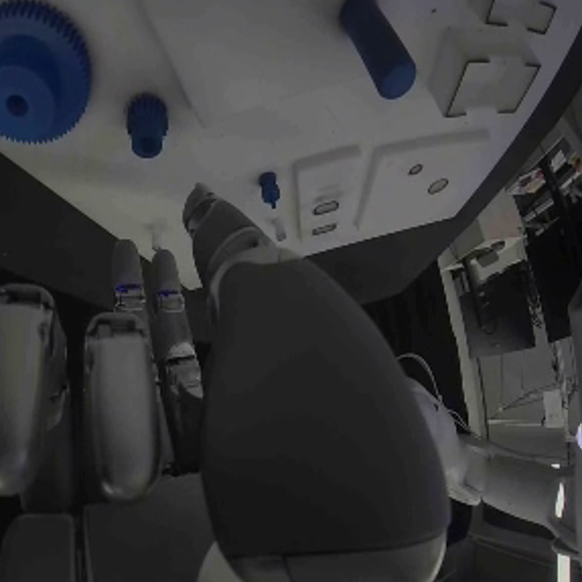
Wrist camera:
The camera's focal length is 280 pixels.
(1) How far is pixel x=35, y=274 from me, looking through this camera, in meters? Leave out the unit.
Solution: 0.208
(2) Next, the distance between the blue gear at x=25, y=63 and the short blue cylinder at x=376, y=47. Report lengths in meters. Leave out the unit.
Solution: 0.132
(3) depth from camera for the blue gear at x=25, y=63
Report lengths in meters. Leave out the unit.
Solution: 0.056
(4) Hey, which is nearer the camera, pixel x=392, y=185 or the short blue cylinder at x=376, y=47?
Solution: short blue cylinder at x=376, y=47
(5) Work out how far pixel x=15, y=55 is from pixel x=392, y=185. Report lengths in meters. Leave out the unit.
Solution: 0.268
